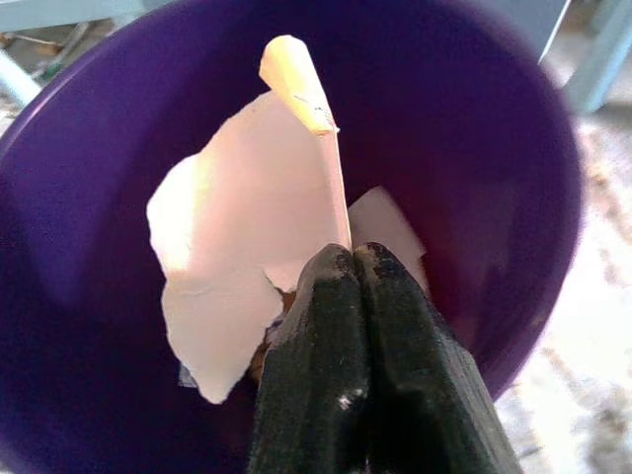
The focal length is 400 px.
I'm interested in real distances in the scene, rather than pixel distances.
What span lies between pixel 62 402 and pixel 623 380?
768 millimetres

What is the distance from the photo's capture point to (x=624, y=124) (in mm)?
854

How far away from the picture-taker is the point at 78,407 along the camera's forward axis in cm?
19.4

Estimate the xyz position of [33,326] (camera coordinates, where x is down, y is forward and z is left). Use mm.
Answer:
(50, 214, 150)

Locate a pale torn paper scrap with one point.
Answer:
[247, 237]

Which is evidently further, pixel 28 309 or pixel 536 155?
pixel 28 309

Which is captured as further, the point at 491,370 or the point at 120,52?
the point at 120,52

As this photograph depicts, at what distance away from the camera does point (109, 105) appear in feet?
0.87

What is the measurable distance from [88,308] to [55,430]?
9.7cm

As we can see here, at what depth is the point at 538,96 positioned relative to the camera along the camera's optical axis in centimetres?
17.4

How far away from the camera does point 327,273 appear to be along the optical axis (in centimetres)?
7.4

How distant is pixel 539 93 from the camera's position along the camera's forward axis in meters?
0.17

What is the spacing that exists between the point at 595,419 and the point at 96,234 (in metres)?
0.73

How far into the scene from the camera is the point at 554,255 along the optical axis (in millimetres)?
137

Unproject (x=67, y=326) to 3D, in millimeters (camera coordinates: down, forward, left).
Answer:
(55, 235, 144)

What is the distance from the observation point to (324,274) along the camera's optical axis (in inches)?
2.89

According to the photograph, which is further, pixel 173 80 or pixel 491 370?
pixel 173 80

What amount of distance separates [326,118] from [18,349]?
19.4 cm
